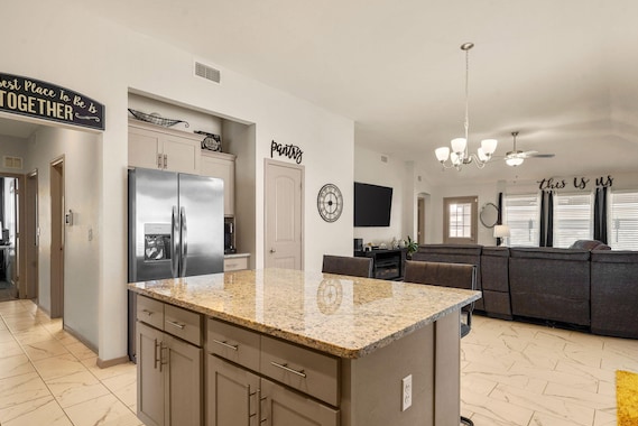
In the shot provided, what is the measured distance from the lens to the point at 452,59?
3.77 metres

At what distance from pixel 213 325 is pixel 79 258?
3.07m

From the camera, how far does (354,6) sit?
9.38 ft

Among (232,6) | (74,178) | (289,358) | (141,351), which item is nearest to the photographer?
(289,358)

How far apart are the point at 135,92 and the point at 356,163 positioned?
5009 mm

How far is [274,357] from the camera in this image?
4.04 ft

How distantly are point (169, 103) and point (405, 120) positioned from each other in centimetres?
378

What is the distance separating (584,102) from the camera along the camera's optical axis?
5.08 meters

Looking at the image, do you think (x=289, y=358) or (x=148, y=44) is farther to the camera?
(x=148, y=44)

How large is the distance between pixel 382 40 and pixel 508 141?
516 centimetres

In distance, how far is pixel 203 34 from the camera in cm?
331

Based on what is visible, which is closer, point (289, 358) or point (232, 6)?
point (289, 358)

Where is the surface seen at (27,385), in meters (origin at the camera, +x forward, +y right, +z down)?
(2.69, -2.32, 1.37)

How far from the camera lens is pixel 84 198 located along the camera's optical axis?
3517mm

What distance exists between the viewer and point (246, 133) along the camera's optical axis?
449 cm

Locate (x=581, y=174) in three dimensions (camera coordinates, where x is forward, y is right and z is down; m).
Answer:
(8.61, 6.43, -0.94)

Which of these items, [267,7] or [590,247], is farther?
[590,247]

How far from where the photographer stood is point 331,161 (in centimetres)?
553

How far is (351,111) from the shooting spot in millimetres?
5529

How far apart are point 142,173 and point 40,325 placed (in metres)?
2.83

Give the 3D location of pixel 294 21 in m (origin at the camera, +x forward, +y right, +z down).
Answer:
(3.10, -0.22, -1.69)

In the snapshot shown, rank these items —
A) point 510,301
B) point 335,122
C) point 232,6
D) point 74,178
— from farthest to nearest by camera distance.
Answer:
point 335,122 → point 510,301 → point 74,178 → point 232,6

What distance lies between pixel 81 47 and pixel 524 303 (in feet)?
17.8
